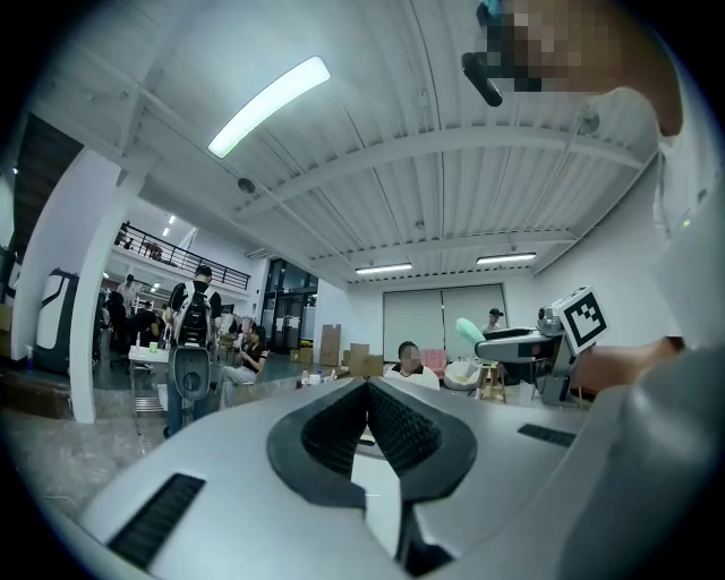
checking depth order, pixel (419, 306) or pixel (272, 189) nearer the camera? pixel (272, 189)
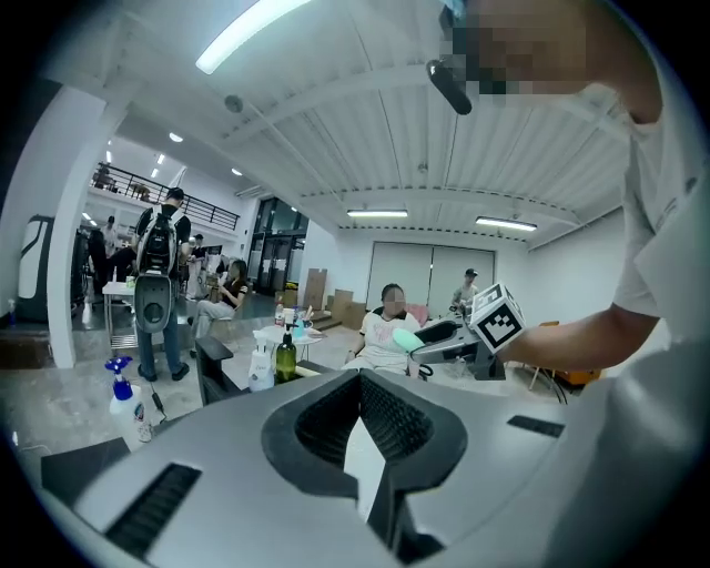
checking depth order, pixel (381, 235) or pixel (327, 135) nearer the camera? pixel (327, 135)
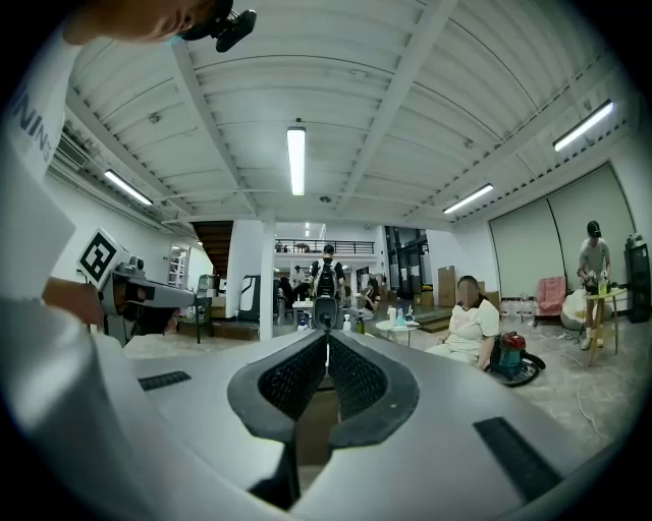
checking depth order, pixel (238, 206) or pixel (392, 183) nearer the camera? pixel (392, 183)
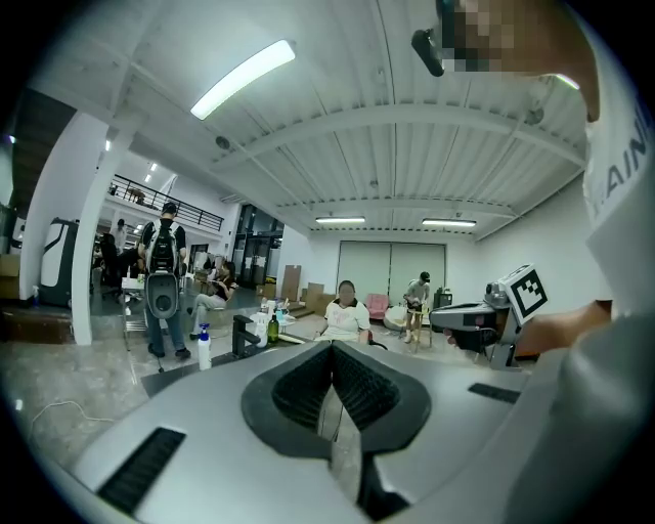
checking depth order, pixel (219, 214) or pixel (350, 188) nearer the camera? pixel (350, 188)
